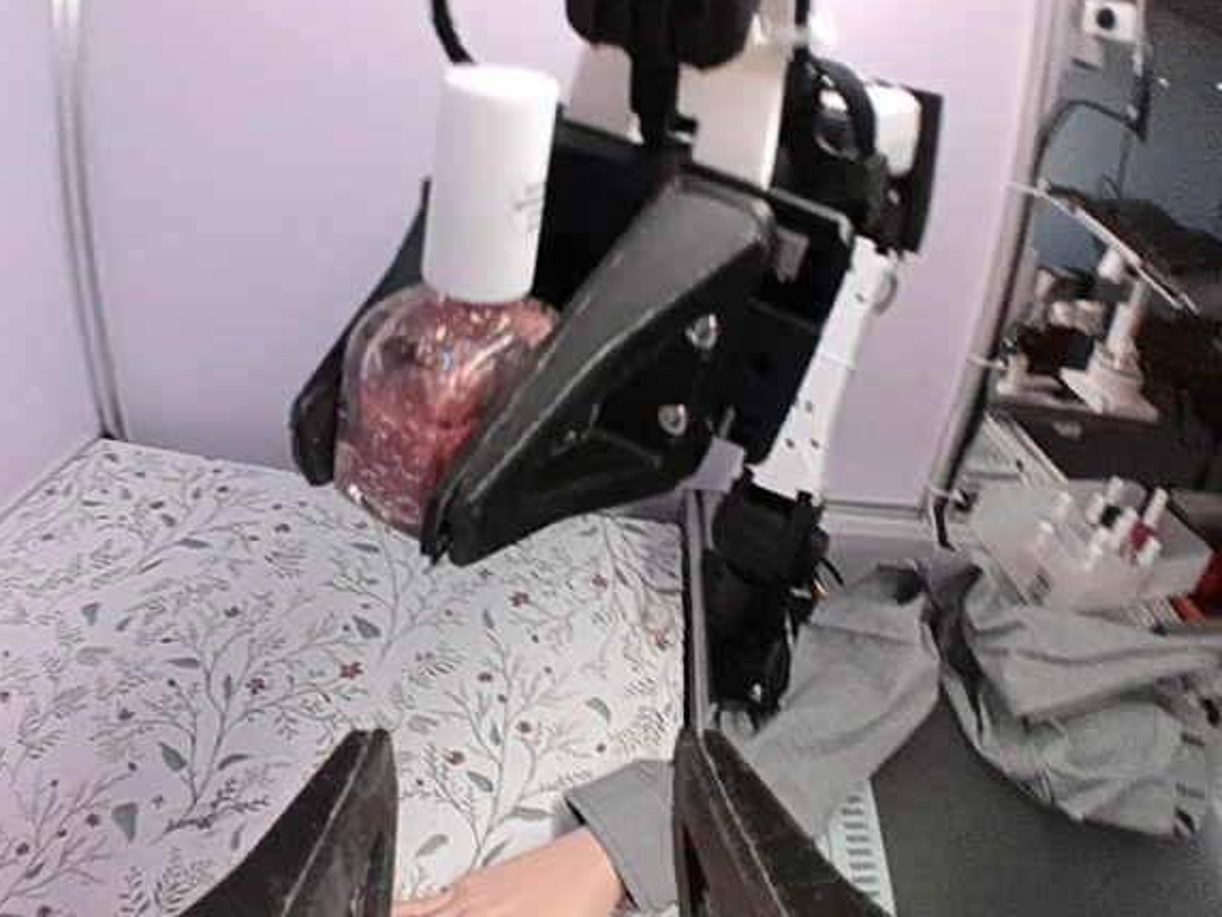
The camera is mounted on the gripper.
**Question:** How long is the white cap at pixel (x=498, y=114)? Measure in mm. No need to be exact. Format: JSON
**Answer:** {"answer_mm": 33}

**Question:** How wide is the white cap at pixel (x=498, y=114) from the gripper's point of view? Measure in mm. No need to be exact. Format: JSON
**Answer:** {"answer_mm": 15}

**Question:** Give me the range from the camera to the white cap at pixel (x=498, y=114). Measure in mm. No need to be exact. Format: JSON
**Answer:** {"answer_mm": 87}

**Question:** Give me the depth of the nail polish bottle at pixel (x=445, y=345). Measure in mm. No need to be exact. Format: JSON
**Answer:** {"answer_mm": 101}

